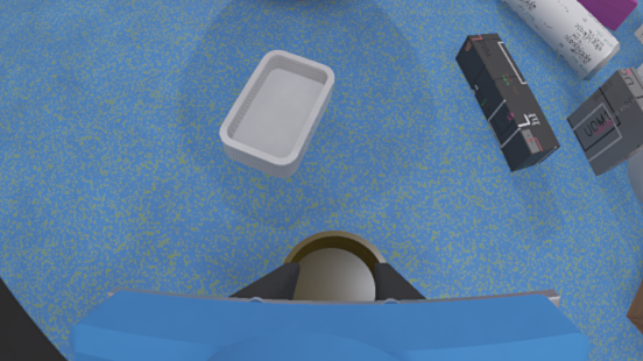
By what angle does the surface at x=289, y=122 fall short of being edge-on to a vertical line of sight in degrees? 90 degrees
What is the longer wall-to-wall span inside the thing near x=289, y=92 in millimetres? 75mm
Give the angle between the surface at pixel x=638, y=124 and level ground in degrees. 90 degrees
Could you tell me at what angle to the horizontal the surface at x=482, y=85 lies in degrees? 90 degrees
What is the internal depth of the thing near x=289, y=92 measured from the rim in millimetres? 16mm
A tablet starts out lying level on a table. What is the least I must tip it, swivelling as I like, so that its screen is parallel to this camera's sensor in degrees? 22 degrees
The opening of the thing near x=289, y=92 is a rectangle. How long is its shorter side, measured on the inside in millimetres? 45mm
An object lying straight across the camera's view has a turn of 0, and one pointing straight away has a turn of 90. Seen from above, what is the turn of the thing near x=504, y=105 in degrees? 74 degrees
